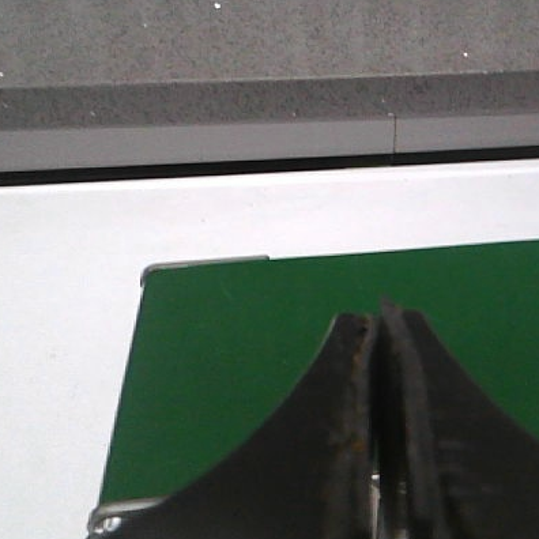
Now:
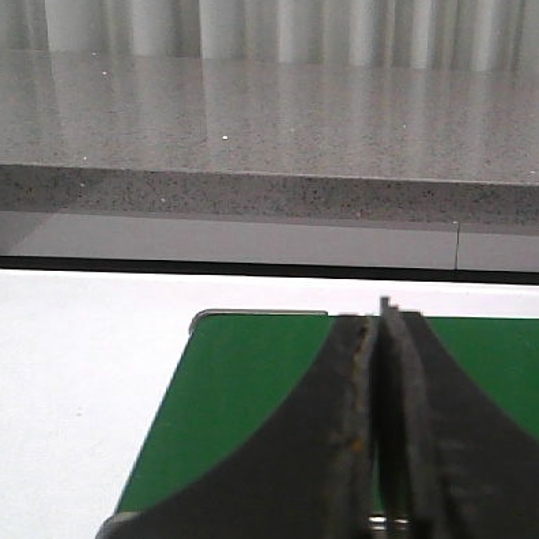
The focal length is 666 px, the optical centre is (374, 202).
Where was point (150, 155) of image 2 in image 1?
[69, 63]
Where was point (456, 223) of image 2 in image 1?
[392, 115]
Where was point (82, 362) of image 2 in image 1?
[46, 296]
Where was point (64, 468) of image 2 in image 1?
[50, 411]
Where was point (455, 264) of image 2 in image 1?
[392, 149]
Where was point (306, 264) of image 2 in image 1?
[249, 159]
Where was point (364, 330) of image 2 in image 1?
on the gripper
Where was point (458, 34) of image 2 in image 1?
out of view
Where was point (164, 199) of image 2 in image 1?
[93, 113]
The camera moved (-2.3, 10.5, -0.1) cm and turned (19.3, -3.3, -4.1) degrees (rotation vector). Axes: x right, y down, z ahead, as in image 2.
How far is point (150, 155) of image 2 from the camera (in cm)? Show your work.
Match in image 1: (69, 63)
Lens distortion: small
Without the rotation = (69, 63) rotated by (-19.3, 3.3, 4.1) degrees = (122, 271)
Disparity in y = 271 - 155 = 116 px
Pixels from centre = 271 - 202 = 69 px
Depth = (focal length × move down - pixels from centre × move ahead) / disparity = (666 × 10.5 - 69 × (-0.1)) / 116 = (6993 - (-6.9)) / 116 = 6999.9 / 116 = 60.3 cm
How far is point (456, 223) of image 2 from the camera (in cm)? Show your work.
Match in image 1: (392, 115)
Lens distortion: small
Without the rotation = (392, 115) rotated by (-19.3, 3.3, 4.1) degrees = (429, 345)
Disparity in y = 345 - 223 = 122 px
Pixels from centre = 345 - 202 = 143 px
Depth = (focal length × move down - pixels from centre × move ahead) / disparity = (666 × 10.5 - 143 × (-0.1)) / 122 = (6993 - (-14.3)) / 122 = 7007.3 / 122 = 57.4 cm
